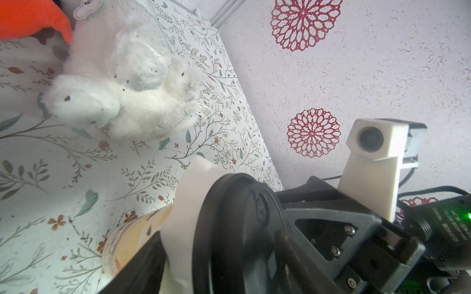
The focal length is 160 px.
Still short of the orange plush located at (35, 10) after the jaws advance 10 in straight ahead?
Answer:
No
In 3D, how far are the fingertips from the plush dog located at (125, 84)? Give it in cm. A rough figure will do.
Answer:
14 cm
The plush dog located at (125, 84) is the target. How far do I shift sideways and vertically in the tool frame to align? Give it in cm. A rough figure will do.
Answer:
9 cm left; 7 cm up
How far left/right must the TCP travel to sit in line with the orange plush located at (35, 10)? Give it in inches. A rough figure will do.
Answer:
7 in left
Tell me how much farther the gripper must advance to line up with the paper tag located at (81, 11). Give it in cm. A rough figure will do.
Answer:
15 cm
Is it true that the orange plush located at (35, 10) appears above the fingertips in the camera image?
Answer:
Yes
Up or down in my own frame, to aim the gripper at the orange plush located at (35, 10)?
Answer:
Up
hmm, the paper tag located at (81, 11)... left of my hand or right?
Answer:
Left
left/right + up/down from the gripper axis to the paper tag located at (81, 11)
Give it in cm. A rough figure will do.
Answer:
15 cm left; 13 cm up
